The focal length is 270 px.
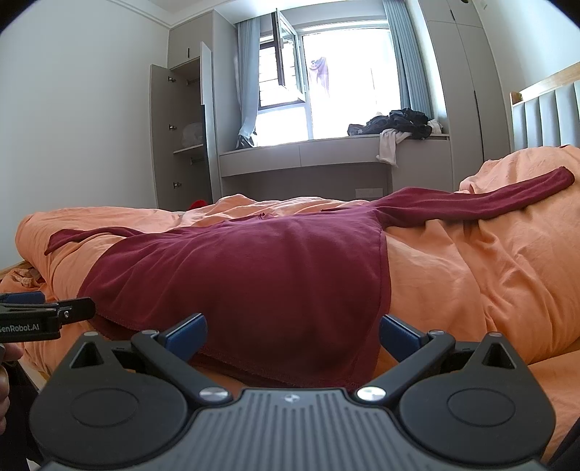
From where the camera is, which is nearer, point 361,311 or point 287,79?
point 361,311

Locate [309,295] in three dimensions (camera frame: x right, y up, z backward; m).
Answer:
(0.014, -0.038, -0.254)

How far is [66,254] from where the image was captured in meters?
0.415

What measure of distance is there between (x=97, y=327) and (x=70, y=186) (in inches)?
68.33

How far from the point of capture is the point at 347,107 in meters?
2.494

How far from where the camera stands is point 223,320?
0.243 metres

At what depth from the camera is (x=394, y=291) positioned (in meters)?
0.247

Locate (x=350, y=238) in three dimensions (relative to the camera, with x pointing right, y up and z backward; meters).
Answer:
(0.067, 0.020, -0.320)

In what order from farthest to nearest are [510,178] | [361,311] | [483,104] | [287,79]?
[287,79] > [483,104] > [510,178] > [361,311]

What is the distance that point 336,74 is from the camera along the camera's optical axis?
2.460 metres

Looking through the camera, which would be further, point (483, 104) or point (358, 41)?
point (358, 41)

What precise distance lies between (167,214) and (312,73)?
7.879 ft

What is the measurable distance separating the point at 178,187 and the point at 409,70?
244.6cm

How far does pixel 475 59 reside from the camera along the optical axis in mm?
1315

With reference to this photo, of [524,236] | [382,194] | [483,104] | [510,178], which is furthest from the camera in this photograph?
[382,194]

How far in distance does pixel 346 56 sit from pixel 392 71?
537 millimetres

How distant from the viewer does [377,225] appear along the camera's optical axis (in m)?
0.392

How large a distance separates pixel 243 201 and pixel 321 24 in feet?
8.081

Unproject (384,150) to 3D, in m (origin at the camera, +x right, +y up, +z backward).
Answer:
(0.627, 0.726, -1.709)

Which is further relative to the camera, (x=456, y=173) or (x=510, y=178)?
(x=456, y=173)

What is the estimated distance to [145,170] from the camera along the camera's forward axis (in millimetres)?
1977

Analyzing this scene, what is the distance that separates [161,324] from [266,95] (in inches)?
113.95

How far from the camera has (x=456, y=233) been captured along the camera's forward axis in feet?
1.271
